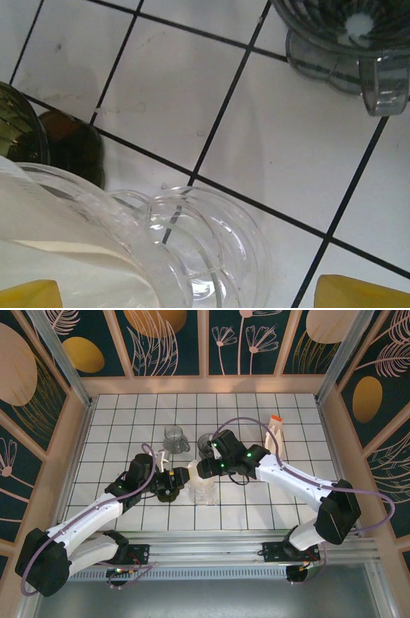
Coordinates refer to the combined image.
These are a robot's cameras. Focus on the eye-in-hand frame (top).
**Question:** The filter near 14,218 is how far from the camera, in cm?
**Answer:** 8cm.

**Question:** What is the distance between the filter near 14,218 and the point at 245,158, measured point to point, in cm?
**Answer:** 18cm.

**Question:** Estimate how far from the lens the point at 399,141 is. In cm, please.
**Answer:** 22cm.

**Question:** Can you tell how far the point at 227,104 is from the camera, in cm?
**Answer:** 25cm.

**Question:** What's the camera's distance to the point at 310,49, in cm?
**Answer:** 23cm.

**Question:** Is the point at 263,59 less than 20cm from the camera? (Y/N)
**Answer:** N.

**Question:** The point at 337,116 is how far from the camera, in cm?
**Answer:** 23cm.

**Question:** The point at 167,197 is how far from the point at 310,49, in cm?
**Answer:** 14cm.

